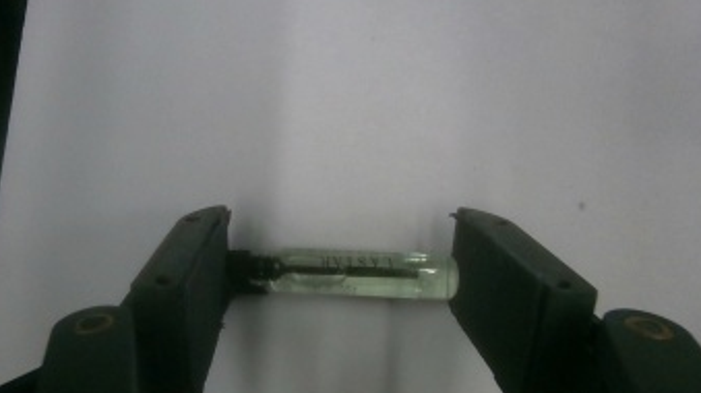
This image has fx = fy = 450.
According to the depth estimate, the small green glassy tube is 8.7 centimetres from the camera.
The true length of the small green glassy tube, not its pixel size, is 4.0 centimetres.
